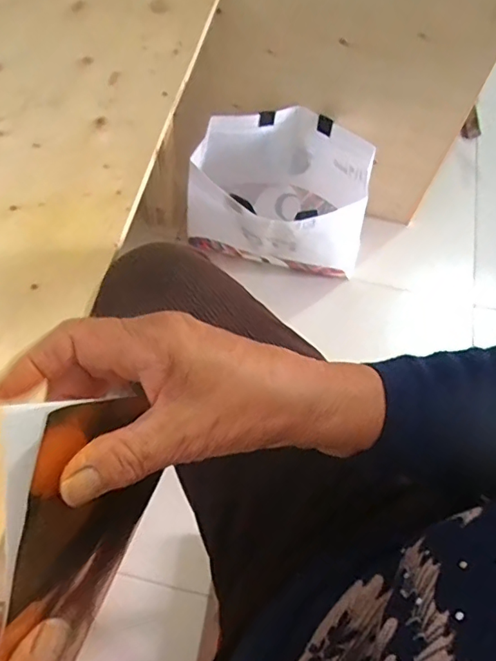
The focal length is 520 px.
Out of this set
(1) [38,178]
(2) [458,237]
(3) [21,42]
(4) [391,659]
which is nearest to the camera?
(4) [391,659]

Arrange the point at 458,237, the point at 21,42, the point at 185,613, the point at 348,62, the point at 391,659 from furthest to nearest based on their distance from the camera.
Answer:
the point at 458,237
the point at 348,62
the point at 185,613
the point at 21,42
the point at 391,659

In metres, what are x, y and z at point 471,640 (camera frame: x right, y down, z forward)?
(0.081, 0.113, 0.188)

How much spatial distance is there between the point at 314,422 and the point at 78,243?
0.38 m

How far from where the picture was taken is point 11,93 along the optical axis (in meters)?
0.62

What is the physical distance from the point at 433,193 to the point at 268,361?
1054 mm

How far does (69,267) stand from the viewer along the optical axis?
1.680 ft

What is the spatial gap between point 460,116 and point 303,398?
964 mm

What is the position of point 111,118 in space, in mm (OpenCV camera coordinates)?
(-161, -251, 610)

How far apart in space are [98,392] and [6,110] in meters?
0.51

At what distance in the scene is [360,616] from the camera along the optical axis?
261 mm

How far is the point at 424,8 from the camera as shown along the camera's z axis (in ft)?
2.47

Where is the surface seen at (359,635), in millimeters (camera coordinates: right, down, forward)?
(54, 149, 251)

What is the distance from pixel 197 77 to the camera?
91.2cm

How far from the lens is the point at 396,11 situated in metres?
0.76

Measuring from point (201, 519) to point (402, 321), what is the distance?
0.71 meters

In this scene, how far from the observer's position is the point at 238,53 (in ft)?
2.87

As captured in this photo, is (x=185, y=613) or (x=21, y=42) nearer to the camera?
(x=21, y=42)

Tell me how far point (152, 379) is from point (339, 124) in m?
0.84

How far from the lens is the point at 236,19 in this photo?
2.718ft

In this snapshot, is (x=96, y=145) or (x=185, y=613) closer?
(x=96, y=145)

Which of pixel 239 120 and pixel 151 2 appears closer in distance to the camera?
pixel 151 2

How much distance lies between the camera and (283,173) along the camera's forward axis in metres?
1.05
